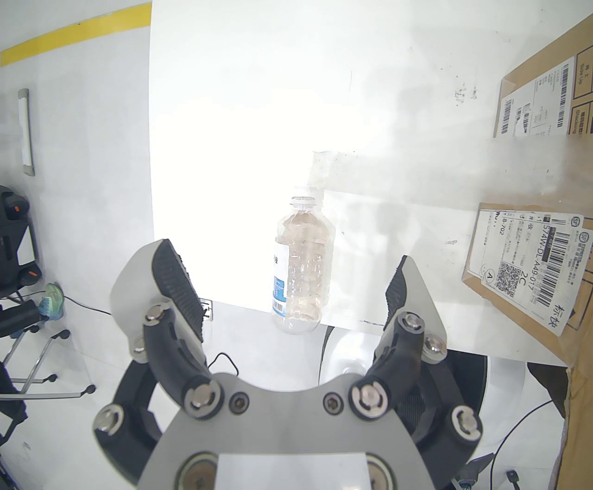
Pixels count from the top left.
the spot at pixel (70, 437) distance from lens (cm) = 175.8
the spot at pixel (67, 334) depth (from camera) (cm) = 139.9
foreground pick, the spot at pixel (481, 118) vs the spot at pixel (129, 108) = spot at pixel (481, 118)
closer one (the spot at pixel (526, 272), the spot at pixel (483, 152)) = spot at pixel (526, 272)
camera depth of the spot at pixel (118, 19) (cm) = 85.7
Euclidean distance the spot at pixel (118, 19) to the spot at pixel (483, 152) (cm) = 145.9
